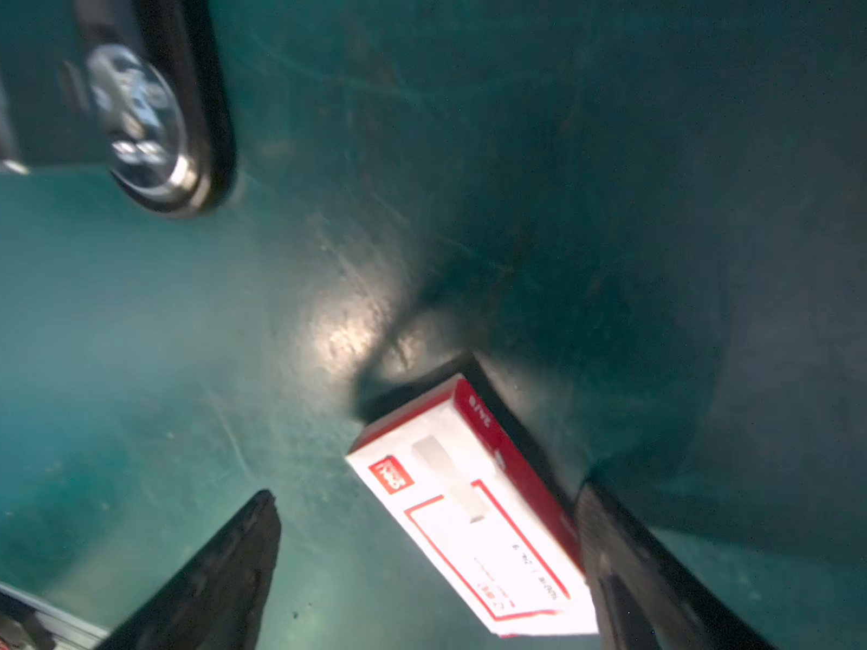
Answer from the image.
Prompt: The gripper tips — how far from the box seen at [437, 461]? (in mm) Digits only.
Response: 14

